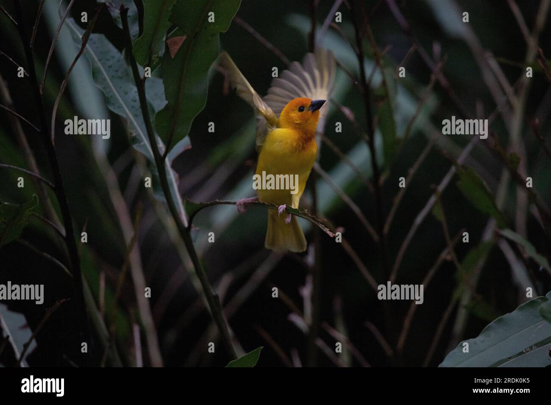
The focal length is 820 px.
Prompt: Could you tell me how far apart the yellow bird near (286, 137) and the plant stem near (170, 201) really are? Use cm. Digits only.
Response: 14.1

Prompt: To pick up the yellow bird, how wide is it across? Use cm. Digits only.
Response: 4.3

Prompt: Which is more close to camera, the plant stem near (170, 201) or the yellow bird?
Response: plant stem

